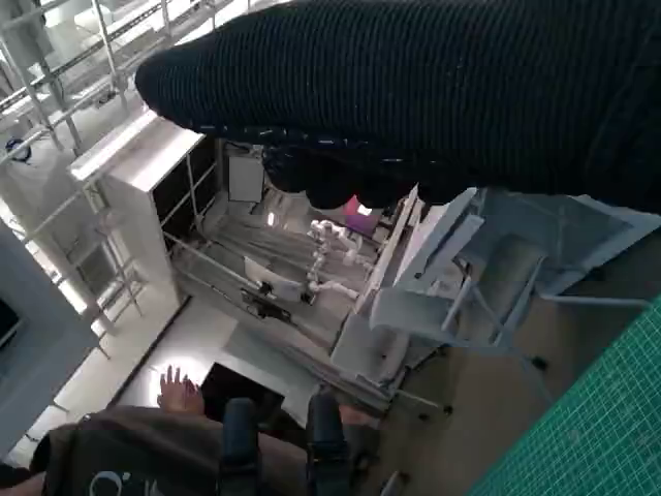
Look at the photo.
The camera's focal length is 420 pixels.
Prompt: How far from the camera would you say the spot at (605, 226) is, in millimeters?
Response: The depth is 1649 millimeters.

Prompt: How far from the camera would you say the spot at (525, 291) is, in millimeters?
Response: The depth is 1333 millimeters.

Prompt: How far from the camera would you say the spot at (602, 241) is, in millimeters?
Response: The depth is 1700 millimeters.

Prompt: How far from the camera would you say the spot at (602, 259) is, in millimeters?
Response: The depth is 1737 millimeters.

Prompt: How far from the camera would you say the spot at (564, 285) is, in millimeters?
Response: The depth is 1940 millimeters.

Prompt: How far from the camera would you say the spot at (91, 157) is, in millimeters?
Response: The depth is 2547 millimeters.

